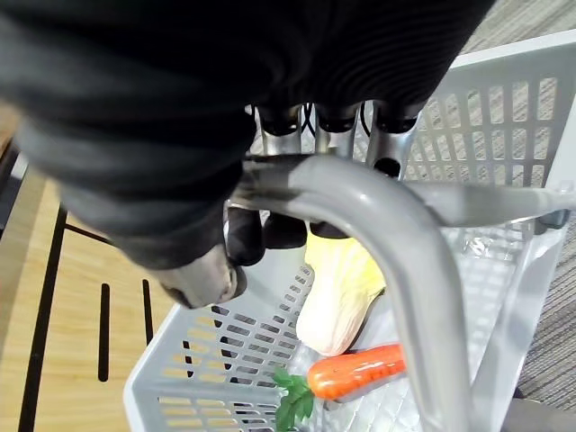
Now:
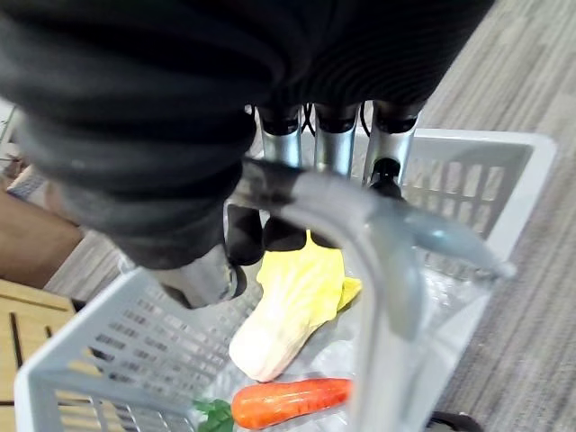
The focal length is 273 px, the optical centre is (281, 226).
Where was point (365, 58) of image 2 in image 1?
on the gripper
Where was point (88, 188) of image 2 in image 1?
on the gripper
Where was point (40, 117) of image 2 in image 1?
on the gripper
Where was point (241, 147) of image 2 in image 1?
on the gripper
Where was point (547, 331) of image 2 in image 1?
out of view
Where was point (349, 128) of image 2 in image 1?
on the gripper
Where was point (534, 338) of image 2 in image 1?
out of view
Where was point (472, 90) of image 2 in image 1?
out of view
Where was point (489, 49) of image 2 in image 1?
out of view
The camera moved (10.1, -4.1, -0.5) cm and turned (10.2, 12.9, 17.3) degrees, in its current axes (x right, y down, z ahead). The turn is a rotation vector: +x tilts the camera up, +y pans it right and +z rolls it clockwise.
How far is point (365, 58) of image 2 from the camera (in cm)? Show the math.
Same point in image 1: it moves with the camera, so can't triangulate
Estimated depth ≈ 6.5 cm
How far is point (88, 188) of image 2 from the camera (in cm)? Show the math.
Same point in image 1: it moves with the camera, so can't triangulate
Estimated depth ≈ 5.3 cm
